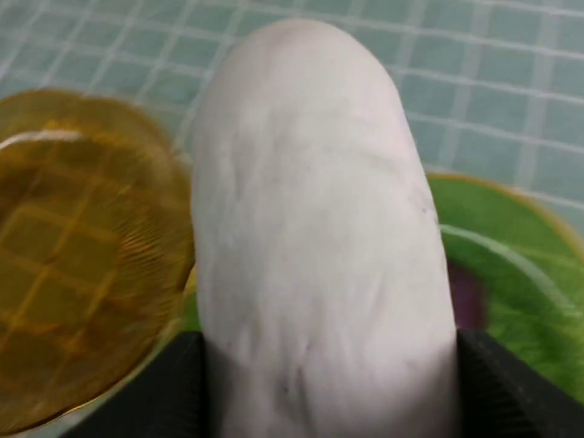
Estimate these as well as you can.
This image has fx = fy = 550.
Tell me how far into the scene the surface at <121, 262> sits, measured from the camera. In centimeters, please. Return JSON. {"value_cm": 38.0}
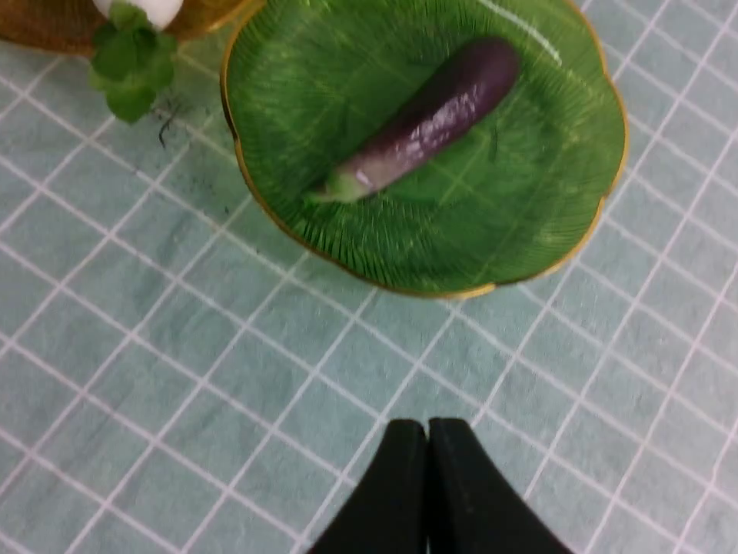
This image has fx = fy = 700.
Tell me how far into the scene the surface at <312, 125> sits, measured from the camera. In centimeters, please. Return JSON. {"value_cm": 45.2}
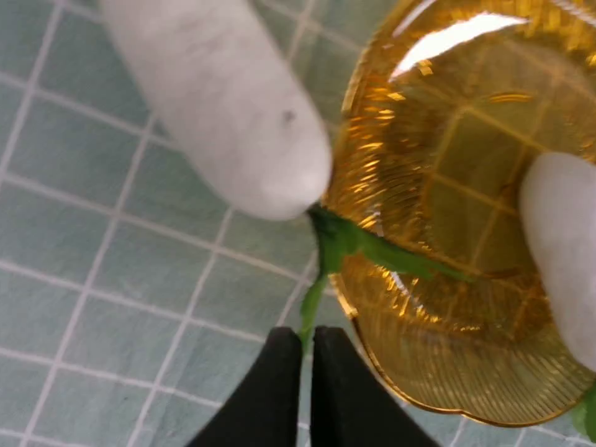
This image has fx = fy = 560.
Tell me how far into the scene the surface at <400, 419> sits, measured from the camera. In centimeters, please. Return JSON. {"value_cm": 8.1}
